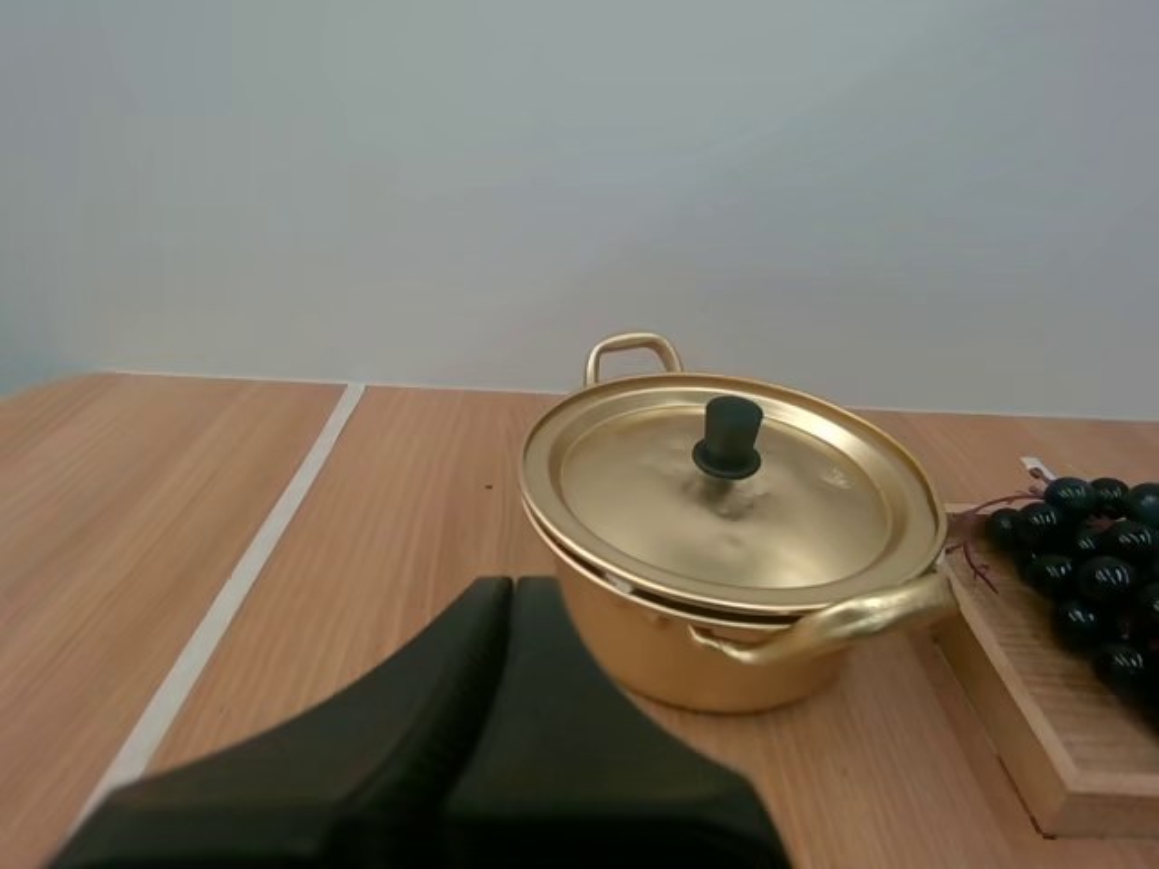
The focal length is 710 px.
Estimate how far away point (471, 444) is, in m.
0.437
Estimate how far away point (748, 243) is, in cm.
44.5
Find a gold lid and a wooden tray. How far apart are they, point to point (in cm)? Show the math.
Gold lid: at (839, 516), depth: about 27.0 cm
Wooden tray: at (1080, 755), depth: about 25.6 cm
Offset in the image plane: about 12.1 cm
Depth offset = 27.0 - 25.6 = 1.4 cm
Total distance = sqrt(offset in the image plane^2 + depth offset^2) = sqrt(12.1^2 + 1.4^2) = 12.2 cm
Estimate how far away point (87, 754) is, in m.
0.246
